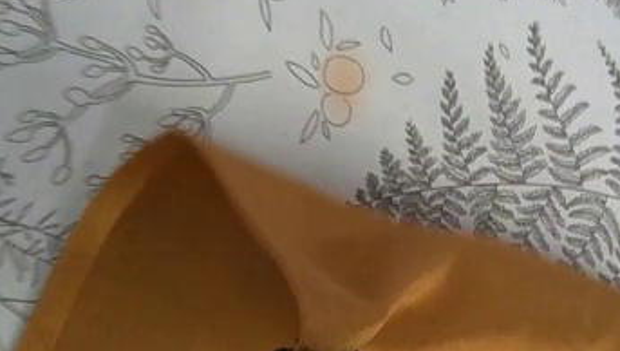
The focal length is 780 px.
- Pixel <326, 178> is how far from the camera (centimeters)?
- 22.0 cm
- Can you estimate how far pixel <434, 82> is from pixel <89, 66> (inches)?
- 3.9 in
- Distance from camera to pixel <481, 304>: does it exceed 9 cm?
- yes
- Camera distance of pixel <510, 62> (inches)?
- 9.8 in
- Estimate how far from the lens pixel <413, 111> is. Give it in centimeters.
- 23.2 cm
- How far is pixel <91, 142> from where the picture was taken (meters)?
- 0.194 m
